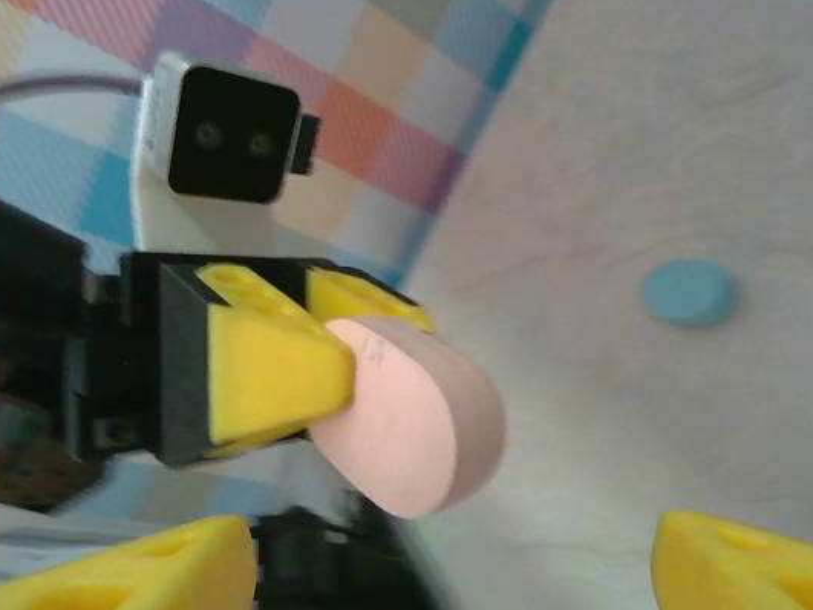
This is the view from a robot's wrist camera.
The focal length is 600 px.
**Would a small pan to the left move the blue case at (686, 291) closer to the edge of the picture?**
yes

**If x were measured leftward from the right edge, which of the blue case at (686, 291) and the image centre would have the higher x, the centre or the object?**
the centre

